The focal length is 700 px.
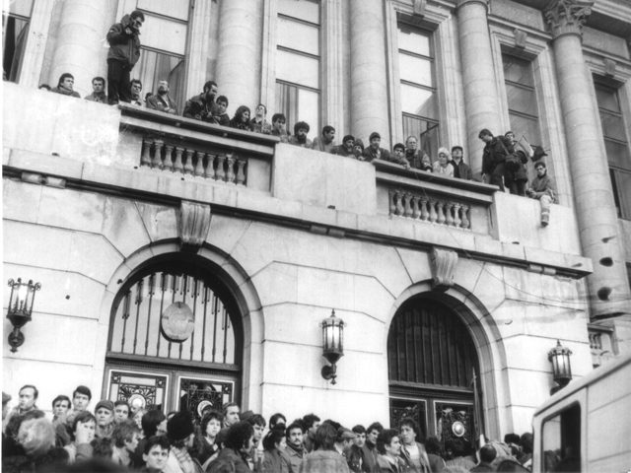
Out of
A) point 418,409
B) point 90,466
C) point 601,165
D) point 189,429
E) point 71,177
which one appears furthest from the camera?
point 601,165

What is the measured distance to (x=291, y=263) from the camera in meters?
11.8

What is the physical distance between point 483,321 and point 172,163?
6.40m

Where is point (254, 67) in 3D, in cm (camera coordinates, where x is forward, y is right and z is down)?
(1777, -153, -427)

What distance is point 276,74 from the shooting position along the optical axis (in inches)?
738

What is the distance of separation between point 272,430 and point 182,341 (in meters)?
3.59

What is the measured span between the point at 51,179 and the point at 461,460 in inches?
282

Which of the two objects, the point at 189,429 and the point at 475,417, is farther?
the point at 475,417

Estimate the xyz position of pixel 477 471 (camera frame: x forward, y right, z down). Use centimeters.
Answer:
(779, 180, 261)

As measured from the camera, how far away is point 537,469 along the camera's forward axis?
5.29 meters

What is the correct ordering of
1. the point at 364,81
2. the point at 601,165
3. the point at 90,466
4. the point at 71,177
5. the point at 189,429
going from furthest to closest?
the point at 601,165 → the point at 364,81 → the point at 71,177 → the point at 189,429 → the point at 90,466

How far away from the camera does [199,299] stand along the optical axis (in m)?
11.6

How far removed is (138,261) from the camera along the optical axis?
10.9 meters

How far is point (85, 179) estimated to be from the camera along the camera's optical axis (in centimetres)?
1062

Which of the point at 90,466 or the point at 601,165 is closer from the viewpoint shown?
the point at 90,466

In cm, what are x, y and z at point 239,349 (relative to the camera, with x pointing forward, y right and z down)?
(1159, -126, 186)

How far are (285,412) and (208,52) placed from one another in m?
10.6

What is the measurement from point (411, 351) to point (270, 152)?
4.50m

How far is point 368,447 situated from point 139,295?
4383mm

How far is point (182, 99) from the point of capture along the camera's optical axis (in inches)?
681

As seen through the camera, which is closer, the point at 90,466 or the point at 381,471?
the point at 90,466

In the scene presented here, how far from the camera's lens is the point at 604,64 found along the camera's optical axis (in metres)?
24.7

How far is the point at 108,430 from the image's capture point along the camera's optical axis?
7855 millimetres
